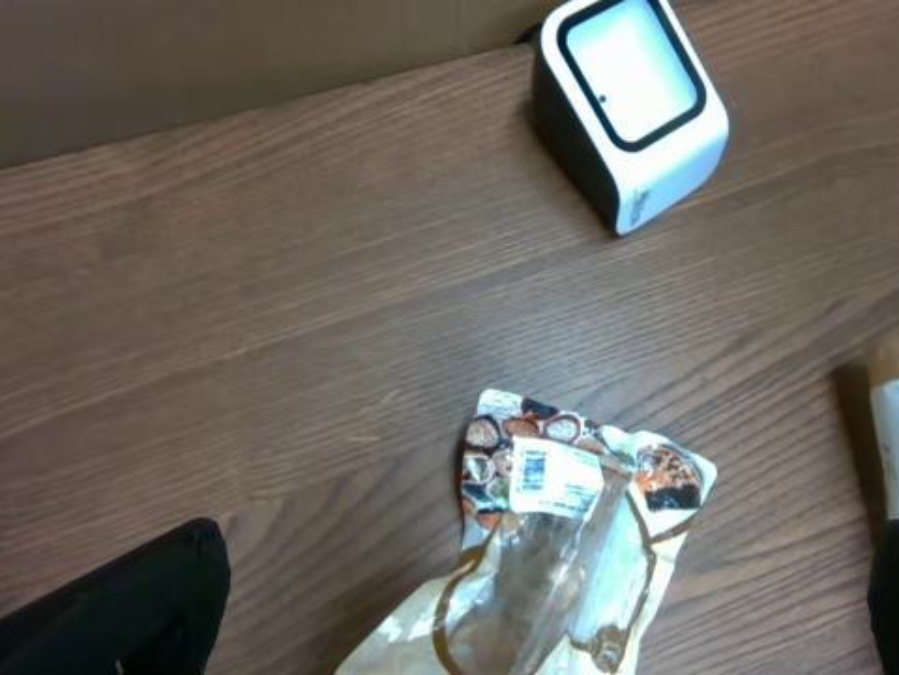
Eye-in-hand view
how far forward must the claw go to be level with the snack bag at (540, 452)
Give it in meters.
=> 0.201
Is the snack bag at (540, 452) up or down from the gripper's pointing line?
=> down
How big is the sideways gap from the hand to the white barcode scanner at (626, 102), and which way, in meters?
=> right 0.050
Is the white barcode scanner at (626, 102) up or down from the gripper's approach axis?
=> up
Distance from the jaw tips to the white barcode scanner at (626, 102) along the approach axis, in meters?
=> 0.303
